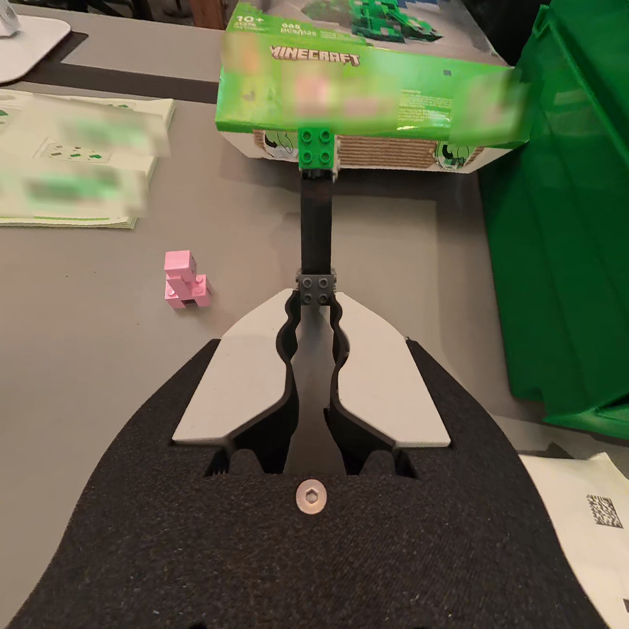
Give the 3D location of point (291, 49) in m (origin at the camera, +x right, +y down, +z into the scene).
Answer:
(-0.017, -0.192, 0.191)

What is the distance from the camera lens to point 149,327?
16.6cm

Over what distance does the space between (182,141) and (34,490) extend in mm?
281

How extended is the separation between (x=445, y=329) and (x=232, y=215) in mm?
184

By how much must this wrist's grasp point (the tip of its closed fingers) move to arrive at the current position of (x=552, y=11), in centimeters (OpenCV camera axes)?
(16.9, -20.5, 4.4)

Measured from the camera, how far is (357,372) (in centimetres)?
8.1

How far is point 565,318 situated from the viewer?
0.130 m

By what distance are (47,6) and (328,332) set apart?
2.874 meters

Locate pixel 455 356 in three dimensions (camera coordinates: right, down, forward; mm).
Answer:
(93, 28, 173)

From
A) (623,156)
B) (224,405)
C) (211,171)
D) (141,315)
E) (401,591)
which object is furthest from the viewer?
(211,171)

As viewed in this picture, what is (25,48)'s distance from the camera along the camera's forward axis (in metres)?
0.301

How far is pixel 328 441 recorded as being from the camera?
0.144m

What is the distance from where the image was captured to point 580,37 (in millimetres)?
155

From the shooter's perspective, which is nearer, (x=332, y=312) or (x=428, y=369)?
(x=428, y=369)

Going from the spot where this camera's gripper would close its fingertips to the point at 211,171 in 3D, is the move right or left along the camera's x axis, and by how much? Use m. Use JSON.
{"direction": "left", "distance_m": 0.093}

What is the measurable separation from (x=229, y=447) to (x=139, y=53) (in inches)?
18.99

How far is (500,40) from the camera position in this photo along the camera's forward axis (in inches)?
23.32

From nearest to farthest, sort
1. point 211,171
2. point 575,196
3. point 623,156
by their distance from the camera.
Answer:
point 623,156, point 575,196, point 211,171

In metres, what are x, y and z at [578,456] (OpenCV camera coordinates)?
(0.150, 0.081, 0.150)

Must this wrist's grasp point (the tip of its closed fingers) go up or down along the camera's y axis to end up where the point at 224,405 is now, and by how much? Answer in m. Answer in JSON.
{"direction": "down", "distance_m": 0.034}

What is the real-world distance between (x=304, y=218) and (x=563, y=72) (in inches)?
7.52

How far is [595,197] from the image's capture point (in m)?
0.125

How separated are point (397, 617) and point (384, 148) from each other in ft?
0.747

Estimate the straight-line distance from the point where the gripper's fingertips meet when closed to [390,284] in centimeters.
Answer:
7.8

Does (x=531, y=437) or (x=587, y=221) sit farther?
(x=531, y=437)

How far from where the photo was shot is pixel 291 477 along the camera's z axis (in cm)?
5.2

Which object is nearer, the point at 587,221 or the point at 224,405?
the point at 224,405
